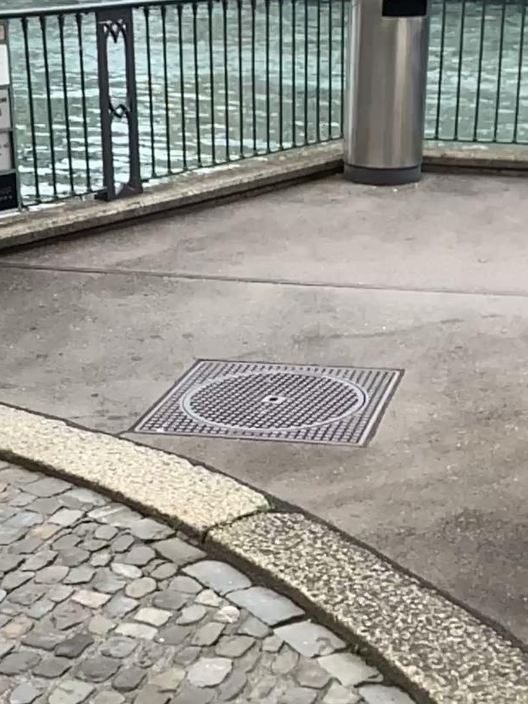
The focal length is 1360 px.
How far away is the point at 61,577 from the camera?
11.8 feet

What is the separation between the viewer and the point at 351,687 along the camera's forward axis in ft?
9.93

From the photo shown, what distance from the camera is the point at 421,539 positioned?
3.70 metres

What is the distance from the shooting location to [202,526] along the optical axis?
3.90 meters

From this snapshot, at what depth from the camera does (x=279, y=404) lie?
4713mm

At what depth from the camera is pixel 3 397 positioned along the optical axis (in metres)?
4.92
